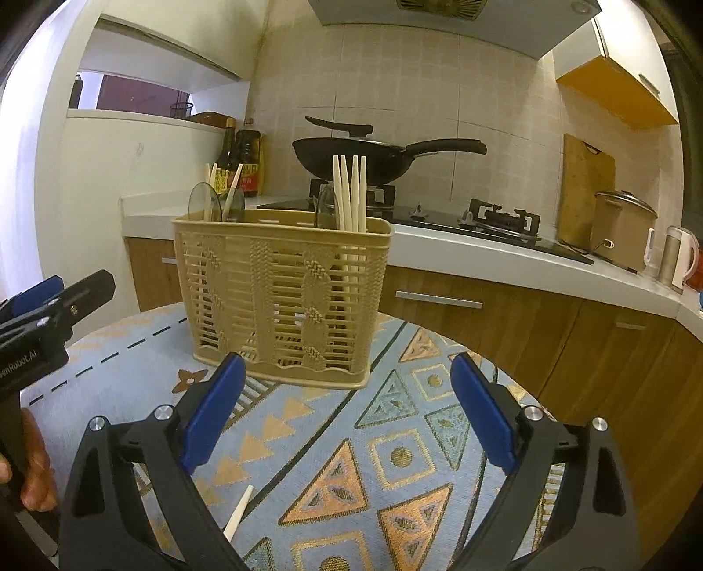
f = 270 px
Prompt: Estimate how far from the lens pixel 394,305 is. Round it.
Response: about 43 cm

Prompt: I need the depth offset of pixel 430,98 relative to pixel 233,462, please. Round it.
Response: about 62 cm

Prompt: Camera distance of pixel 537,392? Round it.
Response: about 46 cm

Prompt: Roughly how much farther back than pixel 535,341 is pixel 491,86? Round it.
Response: about 28 cm

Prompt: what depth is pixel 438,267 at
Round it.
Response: about 39 cm

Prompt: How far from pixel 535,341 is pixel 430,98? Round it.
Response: about 86 cm

